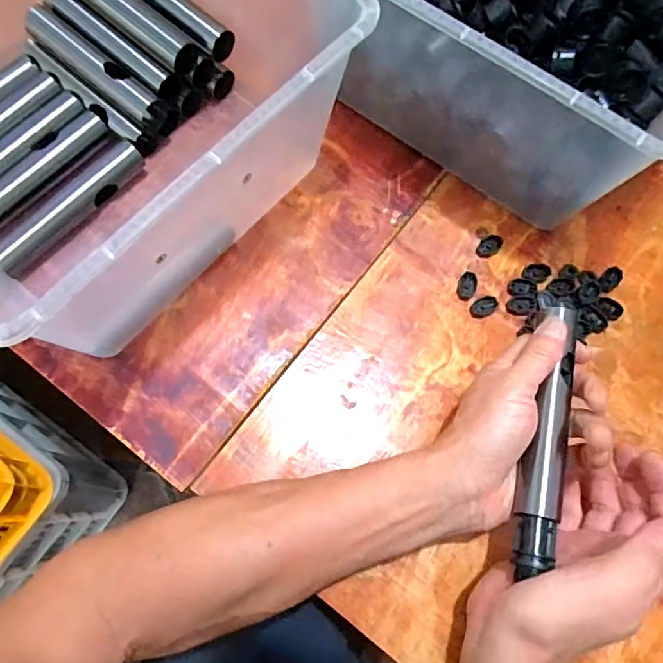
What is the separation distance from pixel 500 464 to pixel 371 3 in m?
0.29

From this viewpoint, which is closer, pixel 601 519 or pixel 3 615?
pixel 3 615

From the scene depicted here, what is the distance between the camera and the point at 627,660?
34.0 cm

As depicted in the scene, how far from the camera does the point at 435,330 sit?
41.0 centimetres

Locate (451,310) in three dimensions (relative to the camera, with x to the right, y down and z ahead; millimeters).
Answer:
(97, -17, 416)

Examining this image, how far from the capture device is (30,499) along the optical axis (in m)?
0.65

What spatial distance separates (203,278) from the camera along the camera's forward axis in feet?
1.35

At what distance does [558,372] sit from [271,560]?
21.5cm

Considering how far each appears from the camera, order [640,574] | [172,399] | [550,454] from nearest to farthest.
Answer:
[640,574] < [550,454] < [172,399]

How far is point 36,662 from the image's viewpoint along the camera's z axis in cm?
24.4

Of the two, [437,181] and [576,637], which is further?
[437,181]

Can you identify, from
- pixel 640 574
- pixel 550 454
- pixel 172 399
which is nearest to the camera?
pixel 640 574

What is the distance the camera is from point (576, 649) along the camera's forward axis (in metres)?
0.26

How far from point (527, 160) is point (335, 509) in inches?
11.31

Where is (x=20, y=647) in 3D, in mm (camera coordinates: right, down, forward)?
(-155, 158, 247)

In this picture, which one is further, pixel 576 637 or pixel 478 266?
pixel 478 266

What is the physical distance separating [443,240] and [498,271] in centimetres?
5.1

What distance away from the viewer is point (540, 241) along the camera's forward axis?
0.44 metres

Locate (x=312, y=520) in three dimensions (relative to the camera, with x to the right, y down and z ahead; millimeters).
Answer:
(-11, 112, 301)

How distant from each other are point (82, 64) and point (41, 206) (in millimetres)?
122

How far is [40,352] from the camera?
39.1 cm

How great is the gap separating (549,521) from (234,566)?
18.8 cm

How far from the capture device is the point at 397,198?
44.6 cm
